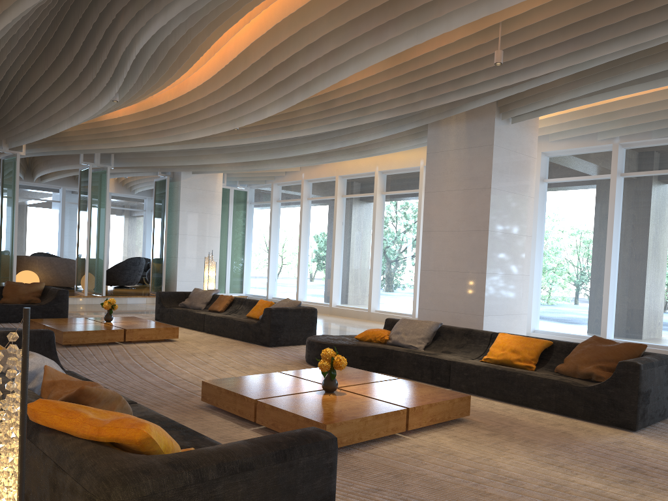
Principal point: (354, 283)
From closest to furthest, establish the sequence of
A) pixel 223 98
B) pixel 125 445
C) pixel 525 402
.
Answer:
pixel 125 445, pixel 525 402, pixel 223 98

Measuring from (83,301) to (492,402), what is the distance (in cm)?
1165

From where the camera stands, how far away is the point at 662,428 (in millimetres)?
4897

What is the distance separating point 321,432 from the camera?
7.60 ft

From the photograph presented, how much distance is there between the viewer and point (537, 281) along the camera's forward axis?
1068 centimetres

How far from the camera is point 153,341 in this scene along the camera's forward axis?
332 inches

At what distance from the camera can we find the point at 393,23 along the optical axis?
5.84m

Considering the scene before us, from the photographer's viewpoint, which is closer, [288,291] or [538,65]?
[538,65]

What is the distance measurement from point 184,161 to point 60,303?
5.21 m

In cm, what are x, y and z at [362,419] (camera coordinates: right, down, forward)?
(6, 93, 395)

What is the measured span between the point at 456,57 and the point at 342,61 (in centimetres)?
146

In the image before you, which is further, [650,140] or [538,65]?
[650,140]

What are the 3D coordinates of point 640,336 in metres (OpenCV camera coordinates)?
(4.68, 0.87, 9.45)

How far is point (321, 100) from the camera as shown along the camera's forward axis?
9234 mm

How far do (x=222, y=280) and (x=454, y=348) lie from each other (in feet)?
37.3

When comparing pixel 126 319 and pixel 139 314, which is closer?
pixel 126 319

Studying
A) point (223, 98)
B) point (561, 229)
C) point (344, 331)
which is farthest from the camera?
point (344, 331)

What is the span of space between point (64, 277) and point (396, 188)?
9586 mm

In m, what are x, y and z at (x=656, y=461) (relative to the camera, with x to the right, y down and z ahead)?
(2.09, 1.23, 4.00)

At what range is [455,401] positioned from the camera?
4.68 m

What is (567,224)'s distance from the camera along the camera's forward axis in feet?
34.0

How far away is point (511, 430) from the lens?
4615 millimetres

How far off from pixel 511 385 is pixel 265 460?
12.8 feet
